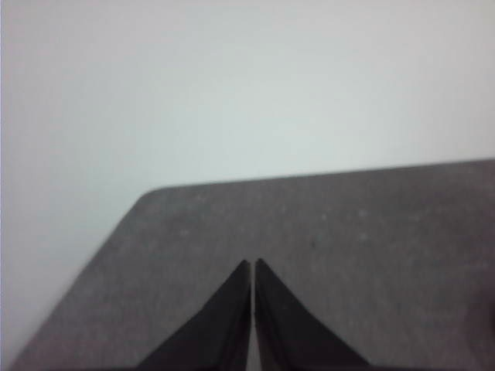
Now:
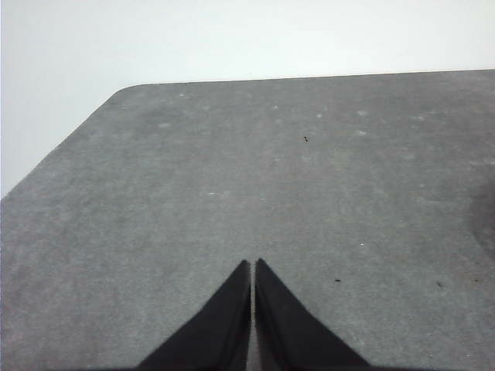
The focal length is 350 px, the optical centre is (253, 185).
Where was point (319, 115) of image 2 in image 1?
[324, 217]
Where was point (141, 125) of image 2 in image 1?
[165, 233]
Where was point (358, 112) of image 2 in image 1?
[359, 213]
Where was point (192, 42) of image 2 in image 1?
[208, 152]
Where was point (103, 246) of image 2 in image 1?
out of view
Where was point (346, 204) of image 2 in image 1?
[352, 317]
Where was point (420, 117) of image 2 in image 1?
[416, 216]
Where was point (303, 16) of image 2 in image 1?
[304, 126]
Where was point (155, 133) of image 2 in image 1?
[177, 241]
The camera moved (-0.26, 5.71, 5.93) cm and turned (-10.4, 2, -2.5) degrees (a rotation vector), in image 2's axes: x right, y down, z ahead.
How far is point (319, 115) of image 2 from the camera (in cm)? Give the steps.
In image 1: (324, 217)
Lens distortion: small
With the camera's turn undone = (324, 217) rotated by (10.4, -2, 2.5) degrees = (311, 156)
Disparity in y = 156 - 115 = 41 px
Pixels from centre = 156 - 185 = -29 px
Depth = (focal length * move down - pixels from centre * move ahead) / disparity = (350 * 5.71 - (-29) * 5.93) / 41 = (1998.5 - (-171.97)) / 41 = 2170.47 / 41 = 52.9 cm
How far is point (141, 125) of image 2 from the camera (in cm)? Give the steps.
In image 1: (165, 233)
Lens distortion: small
With the camera's turn undone = (165, 233) rotated by (10.4, -2, 2.5) degrees = (152, 165)
Disparity in y = 165 - 125 = 40 px
Pixels from centre = 165 - 185 = -20 px
Depth = (focal length * move down - pixels from centre * move ahead) / disparity = (350 * 5.71 - (-20) * 5.93) / 40 = (1998.5 - (-118.6)) / 40 = 2117.1 / 40 = 52.9 cm
